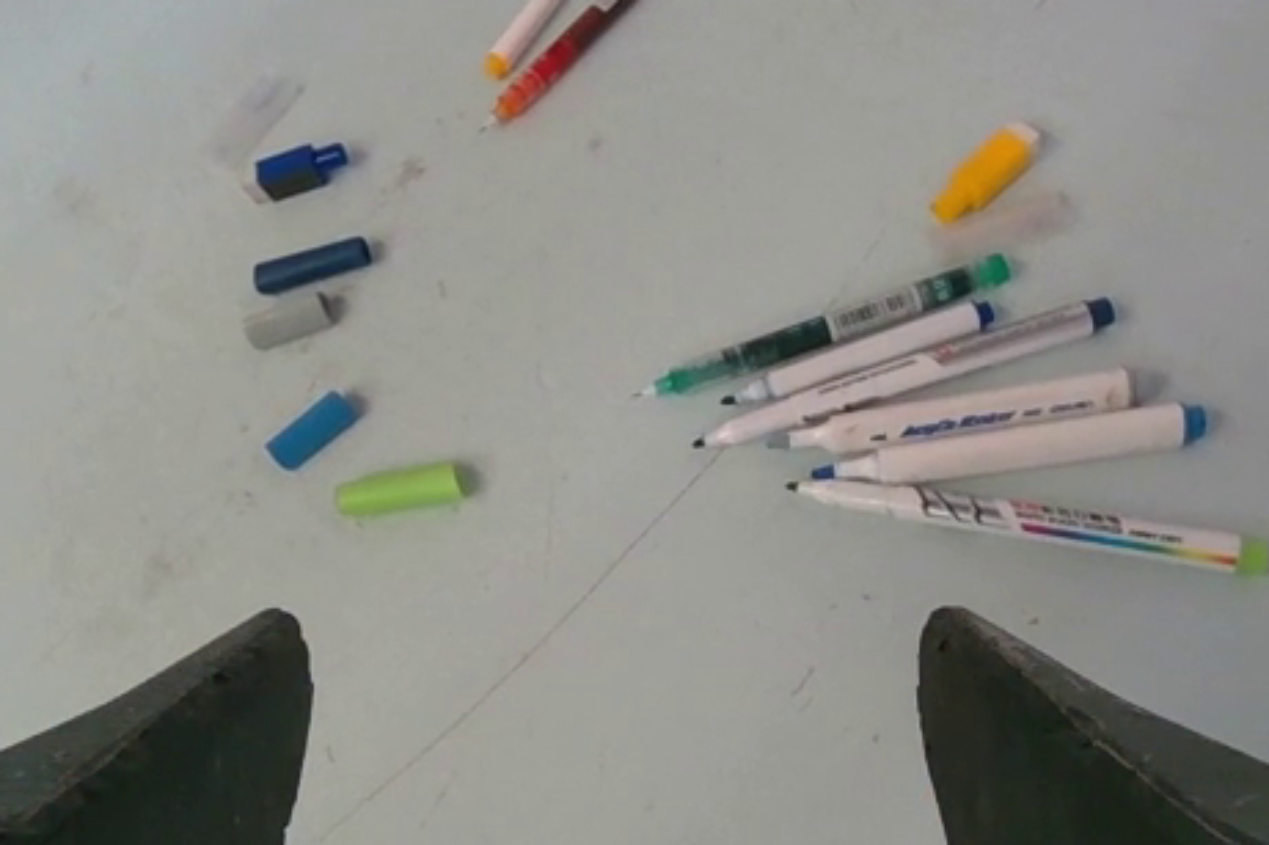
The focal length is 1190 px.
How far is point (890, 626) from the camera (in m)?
0.341
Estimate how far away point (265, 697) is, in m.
0.133
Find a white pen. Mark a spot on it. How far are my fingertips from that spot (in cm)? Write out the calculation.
Where the fingertips would meet: pixel (609, 637), depth ≈ 14.9 cm
White pen: pixel (1088, 394), depth ≈ 34.4 cm
Forward = object depth - fingertip depth = 34.4 - 14.9 = 19.5 cm
Right of the fingertips ≈ 13.8 cm
Down from the fingertips ≈ -4.7 cm
Straight-line distance = √(forward² + right² + down²) = √(19.5² + 13.8² + (-4.7)²) = 24.3 cm
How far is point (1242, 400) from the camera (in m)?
0.344
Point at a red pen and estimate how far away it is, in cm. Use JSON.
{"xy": [593, 23], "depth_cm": 44.3}
